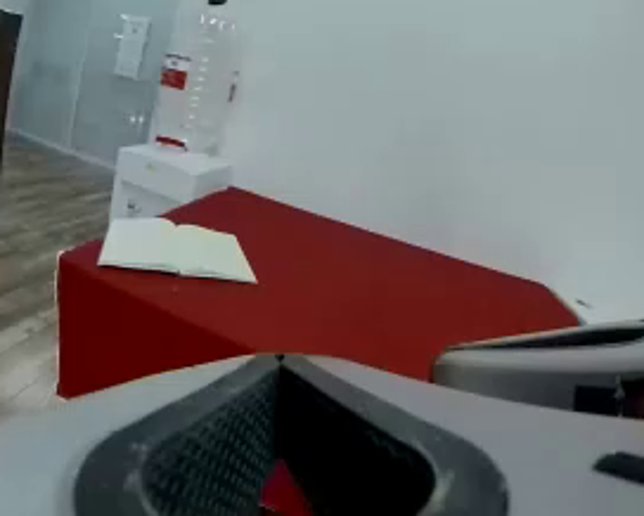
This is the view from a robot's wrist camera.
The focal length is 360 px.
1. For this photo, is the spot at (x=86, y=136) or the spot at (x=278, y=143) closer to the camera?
spot at (x=278, y=143)
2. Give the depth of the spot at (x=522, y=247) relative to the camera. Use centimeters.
120.0
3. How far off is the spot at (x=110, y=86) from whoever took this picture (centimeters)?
321.3
